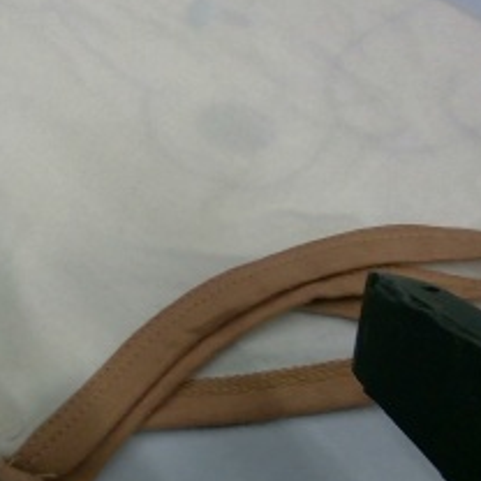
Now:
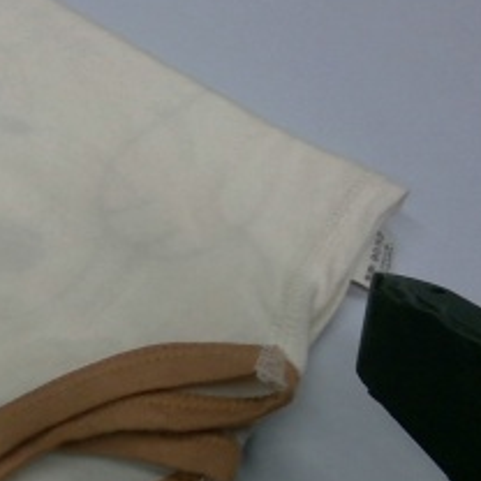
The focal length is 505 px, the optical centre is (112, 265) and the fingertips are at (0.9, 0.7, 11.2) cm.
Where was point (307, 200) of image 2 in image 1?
out of view
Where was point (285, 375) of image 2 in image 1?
out of view
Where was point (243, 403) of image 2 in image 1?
out of view
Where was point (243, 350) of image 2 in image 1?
out of view
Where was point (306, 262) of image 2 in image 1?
out of view
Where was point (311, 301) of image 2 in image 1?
out of view
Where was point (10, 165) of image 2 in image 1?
[235, 53]
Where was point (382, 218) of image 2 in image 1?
out of view
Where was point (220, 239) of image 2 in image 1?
[455, 138]
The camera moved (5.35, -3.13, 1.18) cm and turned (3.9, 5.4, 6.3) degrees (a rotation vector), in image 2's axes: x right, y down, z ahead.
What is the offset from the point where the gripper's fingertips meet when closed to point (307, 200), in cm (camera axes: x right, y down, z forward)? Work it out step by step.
Same point in image 1: out of view, so can't triangulate
Estimated depth ≈ 16.0 cm
Right of the camera = (x − centre x) × depth / focal length = (307 − 112) × 16.0 / 505 = 6.2 cm
Down from the camera = (y − centre y) × depth / focal length = (200 − 265) × 16.0 / 505 = -2.1 cm
From the fingertips = (right, down, depth) − fingertips = (6.2, -2.1, 16.0) − (0.9, 0.7, 11.2) = (5.3, -2.8, 4.8) cm
If I closed now, would that point be between the fingertips? no
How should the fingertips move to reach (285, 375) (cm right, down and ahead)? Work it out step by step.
Same point in image 1: out of view, so can't triangulate
Estimated depth ≈ 12.3 cm
Right of the camera = (x − centre x) × depth / focal length = (285 − 112) × 12.3 / 505 = 4.2 cm
Down from the camera = (y − centre y) × depth / focal length = (375 − 265) × 12.3 / 505 = 2.7 cm
From the fingertips = (right, down, depth) − fingertips = (4.2, 2.7, 12.3) − (0.9, 0.7, 11.2) = (3.3, 2.0, 1.1) cm
If I closed now, would that point be between the fingertips? no
